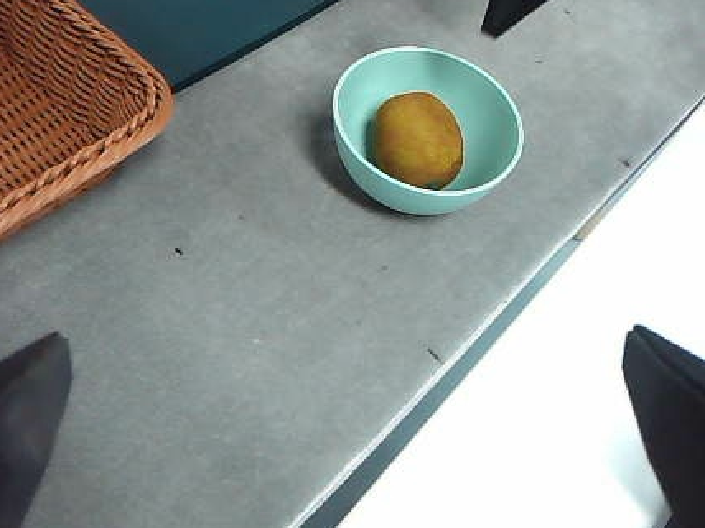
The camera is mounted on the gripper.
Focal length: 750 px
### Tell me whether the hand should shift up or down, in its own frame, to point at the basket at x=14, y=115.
down

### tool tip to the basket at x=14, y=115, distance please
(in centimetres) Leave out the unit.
40.0

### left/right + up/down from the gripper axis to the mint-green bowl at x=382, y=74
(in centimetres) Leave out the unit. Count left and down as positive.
-2.1, 4.3

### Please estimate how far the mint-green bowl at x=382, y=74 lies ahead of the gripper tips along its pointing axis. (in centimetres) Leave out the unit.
38.2

